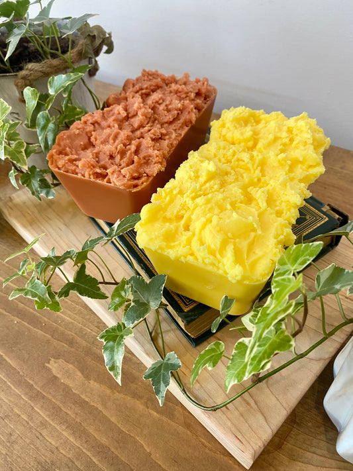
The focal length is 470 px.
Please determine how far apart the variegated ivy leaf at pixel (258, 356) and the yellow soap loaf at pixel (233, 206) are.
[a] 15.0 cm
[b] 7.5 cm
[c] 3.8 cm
[a] 15.0 cm

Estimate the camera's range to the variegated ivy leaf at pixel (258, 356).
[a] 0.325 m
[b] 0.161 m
[a] 0.325 m

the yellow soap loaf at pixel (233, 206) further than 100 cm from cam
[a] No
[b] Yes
[a] No

